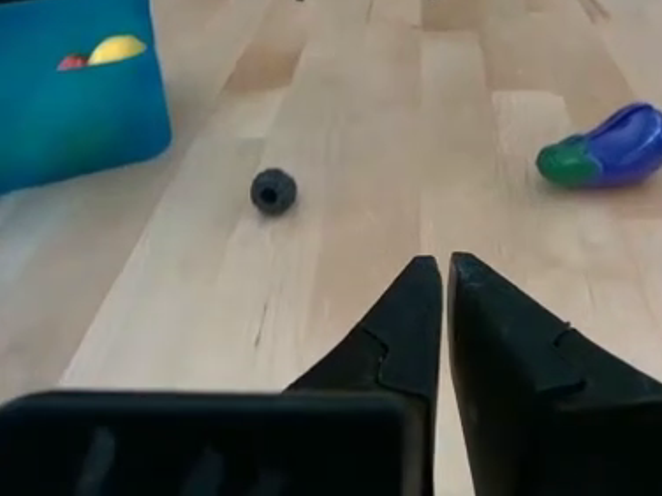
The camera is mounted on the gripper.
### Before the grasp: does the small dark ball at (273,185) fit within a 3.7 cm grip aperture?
yes

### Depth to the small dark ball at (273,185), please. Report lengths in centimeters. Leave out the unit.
28.3

